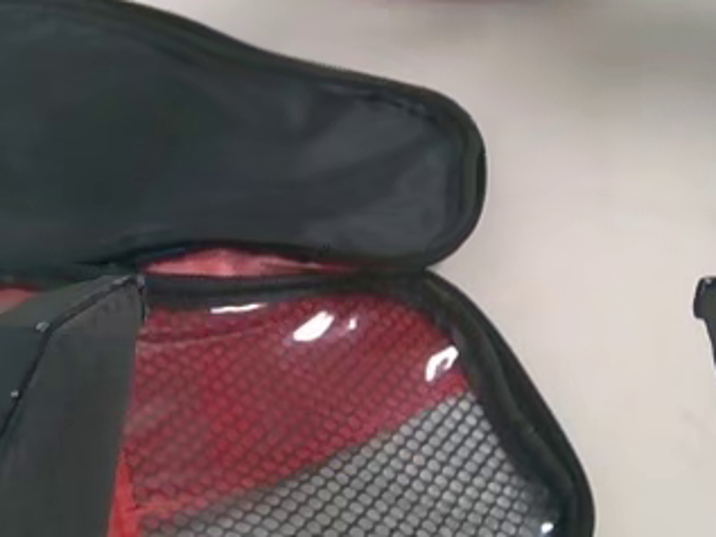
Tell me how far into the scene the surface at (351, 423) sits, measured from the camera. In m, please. 0.233 meters.
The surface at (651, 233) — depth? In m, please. 0.306 meters.
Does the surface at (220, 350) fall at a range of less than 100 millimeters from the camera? Nope.
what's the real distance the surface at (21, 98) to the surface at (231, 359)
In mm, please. 154 millimeters.
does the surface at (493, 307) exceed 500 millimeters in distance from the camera Nope.
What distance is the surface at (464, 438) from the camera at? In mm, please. 232 millimeters.
